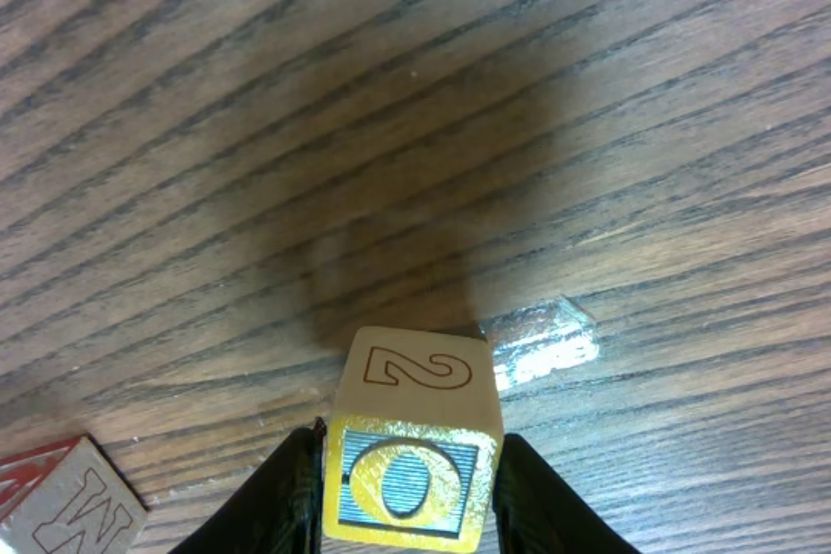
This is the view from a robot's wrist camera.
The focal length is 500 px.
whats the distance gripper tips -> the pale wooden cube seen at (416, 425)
0.5 in
